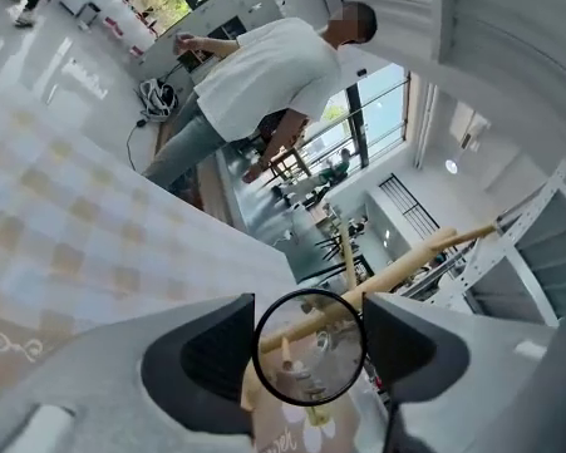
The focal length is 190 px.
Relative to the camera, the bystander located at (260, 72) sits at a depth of 65 centimetres.
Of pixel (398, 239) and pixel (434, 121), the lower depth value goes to pixel (434, 121).
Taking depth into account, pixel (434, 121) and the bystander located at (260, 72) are 620 centimetres apart.
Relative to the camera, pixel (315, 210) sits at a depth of 584 centimetres.
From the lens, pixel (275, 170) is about 381 centimetres away.
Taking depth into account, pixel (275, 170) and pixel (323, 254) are 214 centimetres apart.
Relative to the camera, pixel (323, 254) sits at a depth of 426 centimetres.
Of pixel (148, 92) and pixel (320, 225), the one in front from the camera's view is pixel (148, 92).
